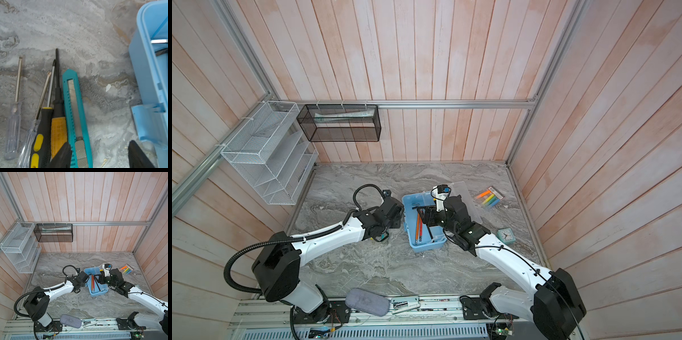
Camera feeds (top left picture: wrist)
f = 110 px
Q: Distance and direction, both horizontal and vertical, from the gripper's aim to the blue box located at (147, 86) (mm)? Digits only. Count right and up as positive.
A: 65, 17
Q: Work out how far left or right the screwdrivers located at (43, 127) is from the claw. Measure in mm. Digits only. Use signs: + is right.
A: -77
Q: how far in front of the tool tip is the screwdrivers located at (43, 127), along the approach
Measure in mm. Digits only.
A: 57
Q: In the approach direction, what's the distance between the fingertips and the blue box located at (147, 86) (mm)? Digits only.
A: 68
